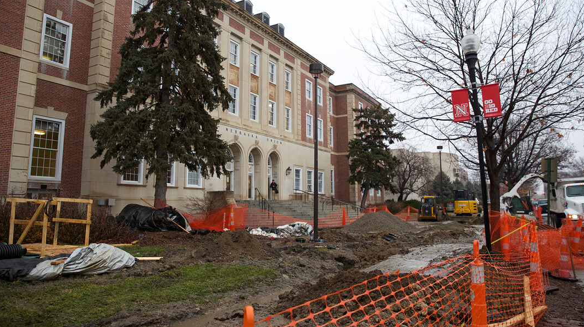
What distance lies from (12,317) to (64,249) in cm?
437

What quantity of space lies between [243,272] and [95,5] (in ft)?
55.6

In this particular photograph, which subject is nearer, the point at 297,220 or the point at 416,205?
the point at 297,220

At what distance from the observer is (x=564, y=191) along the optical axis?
15689 mm

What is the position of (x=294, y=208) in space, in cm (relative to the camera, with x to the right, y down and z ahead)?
(20, 324, 2604)

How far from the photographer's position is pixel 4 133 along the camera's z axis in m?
13.7

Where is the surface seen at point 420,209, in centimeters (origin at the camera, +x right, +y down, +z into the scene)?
(1108, 401, 3106)

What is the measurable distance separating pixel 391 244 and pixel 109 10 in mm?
17583

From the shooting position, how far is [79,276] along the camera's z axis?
280 inches

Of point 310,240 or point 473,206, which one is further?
point 473,206

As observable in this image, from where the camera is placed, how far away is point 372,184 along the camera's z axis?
33.5 meters

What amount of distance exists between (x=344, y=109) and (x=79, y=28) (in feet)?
95.6

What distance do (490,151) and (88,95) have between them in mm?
17695

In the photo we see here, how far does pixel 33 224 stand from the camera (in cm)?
828

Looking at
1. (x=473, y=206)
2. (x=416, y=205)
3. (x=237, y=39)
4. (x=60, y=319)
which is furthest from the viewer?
(x=416, y=205)

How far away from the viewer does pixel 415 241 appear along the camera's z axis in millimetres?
15854

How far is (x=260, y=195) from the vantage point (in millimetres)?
26281

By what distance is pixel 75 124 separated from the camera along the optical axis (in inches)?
675

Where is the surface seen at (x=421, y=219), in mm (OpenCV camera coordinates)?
(11073, 4766, 30760)

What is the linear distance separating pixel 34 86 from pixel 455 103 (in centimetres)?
1577

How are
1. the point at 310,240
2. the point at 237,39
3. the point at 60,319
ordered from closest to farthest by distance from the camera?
the point at 60,319 < the point at 310,240 < the point at 237,39

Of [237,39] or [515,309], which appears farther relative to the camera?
[237,39]

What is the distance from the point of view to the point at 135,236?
12.4 meters
